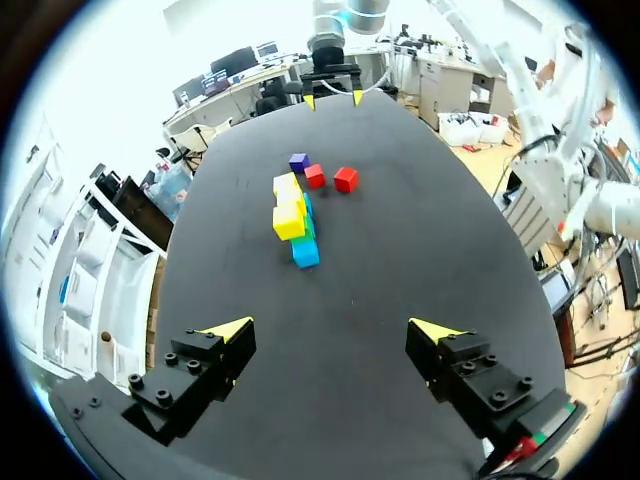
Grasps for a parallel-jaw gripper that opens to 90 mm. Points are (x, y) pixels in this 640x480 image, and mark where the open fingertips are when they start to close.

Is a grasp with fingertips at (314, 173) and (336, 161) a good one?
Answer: No

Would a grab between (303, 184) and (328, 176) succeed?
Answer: Yes

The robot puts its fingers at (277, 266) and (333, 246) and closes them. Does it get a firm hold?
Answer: No

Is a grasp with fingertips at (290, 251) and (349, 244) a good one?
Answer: No

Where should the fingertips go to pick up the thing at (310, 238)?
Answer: [[268, 217], [323, 208]]

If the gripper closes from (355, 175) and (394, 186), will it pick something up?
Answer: No

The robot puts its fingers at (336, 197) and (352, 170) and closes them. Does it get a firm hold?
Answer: Yes

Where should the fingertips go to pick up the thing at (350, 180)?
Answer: [[328, 179], [366, 189]]

